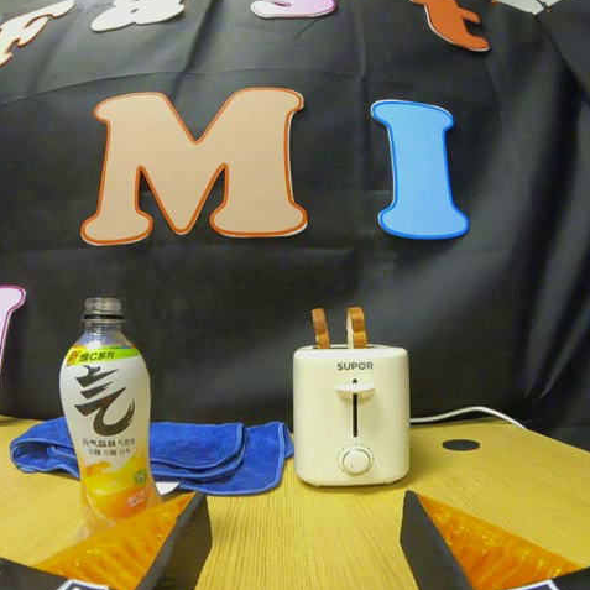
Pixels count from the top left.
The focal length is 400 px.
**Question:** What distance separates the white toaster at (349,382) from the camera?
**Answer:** ~0.406 m

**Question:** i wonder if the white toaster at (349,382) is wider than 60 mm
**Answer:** yes

